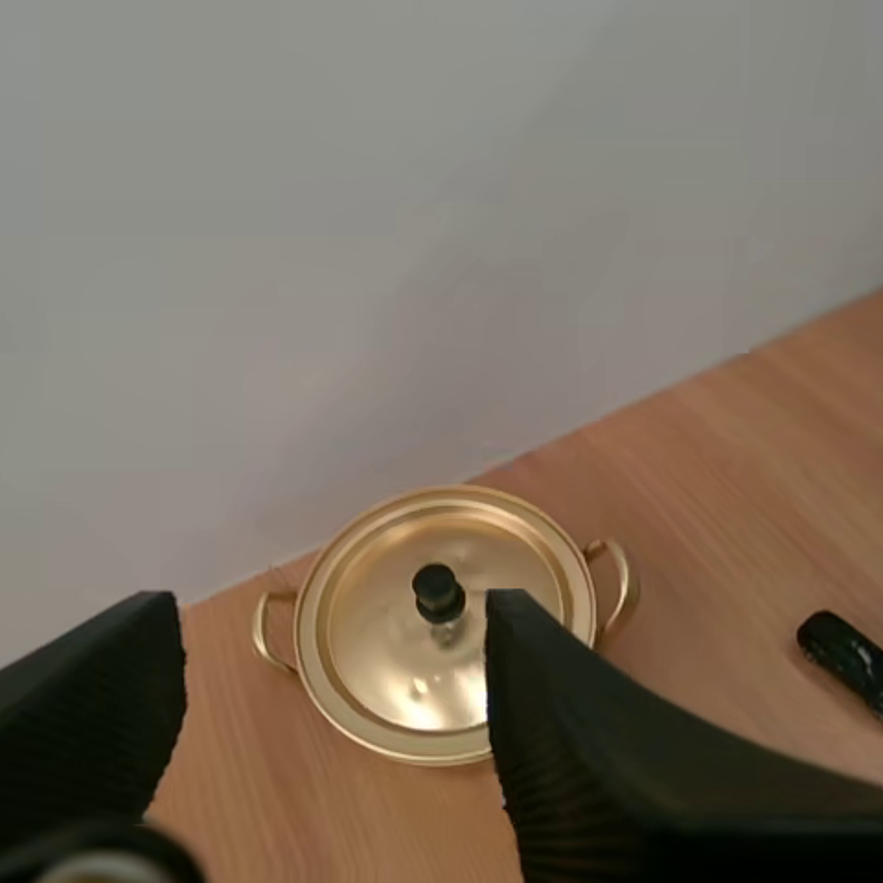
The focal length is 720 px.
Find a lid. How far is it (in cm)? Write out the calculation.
Pixel: (389, 620)
Edge pixels: (338, 725), (534, 508)
Span in pixels = √((534 − 338)² + (725 − 508)²) = 292 px
True span ≈ 16.6 cm
Depth = focal length × true span / span in pixels = 720 × 16.6 / 292 = 40.9 cm
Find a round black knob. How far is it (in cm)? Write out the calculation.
Pixel: (438, 589)
Edge pixels: (424, 566), (451, 620)
Span in pixels = √((451 − 424)² + (620 − 566)²) = 60 px
True span ≈ 3.4 cm
Depth = focal length × true span / span in pixels = 720 × 3.4 / 60 = 40.8 cm
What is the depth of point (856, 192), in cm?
51.2
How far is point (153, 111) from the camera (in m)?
0.309
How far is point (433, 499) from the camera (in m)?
0.451
